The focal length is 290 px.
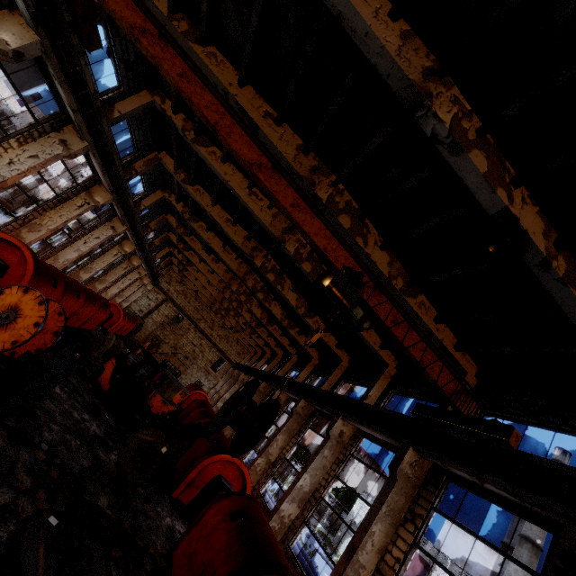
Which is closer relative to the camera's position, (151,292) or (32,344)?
(32,344)

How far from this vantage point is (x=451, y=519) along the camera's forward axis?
788 centimetres

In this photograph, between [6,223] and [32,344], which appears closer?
[32,344]

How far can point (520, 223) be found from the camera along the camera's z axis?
6.11 metres

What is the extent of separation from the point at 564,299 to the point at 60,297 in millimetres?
17432

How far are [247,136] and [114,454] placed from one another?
420 inches

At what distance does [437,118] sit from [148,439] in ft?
36.8

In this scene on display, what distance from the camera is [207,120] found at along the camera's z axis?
7.76 metres

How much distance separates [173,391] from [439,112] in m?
12.7

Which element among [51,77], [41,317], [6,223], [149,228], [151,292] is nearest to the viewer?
[41,317]

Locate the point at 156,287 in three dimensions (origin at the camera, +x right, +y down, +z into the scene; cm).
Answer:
(-1884, -6, 4116)

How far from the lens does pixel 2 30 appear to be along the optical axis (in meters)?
7.46

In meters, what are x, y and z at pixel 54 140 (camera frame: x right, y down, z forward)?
(-9.22, -5.81, 11.38)

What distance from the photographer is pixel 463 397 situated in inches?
345

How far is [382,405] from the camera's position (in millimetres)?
13672

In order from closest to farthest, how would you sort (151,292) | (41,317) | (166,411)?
(41,317)
(166,411)
(151,292)

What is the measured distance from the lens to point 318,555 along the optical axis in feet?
84.9

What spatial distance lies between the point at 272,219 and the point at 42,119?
9.53 m

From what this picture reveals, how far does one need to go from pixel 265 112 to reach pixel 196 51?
281 cm

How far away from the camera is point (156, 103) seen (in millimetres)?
13305

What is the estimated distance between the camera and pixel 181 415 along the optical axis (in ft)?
68.0

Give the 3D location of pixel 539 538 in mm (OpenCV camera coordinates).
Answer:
(34146, 34024, 39094)

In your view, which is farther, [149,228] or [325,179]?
[149,228]
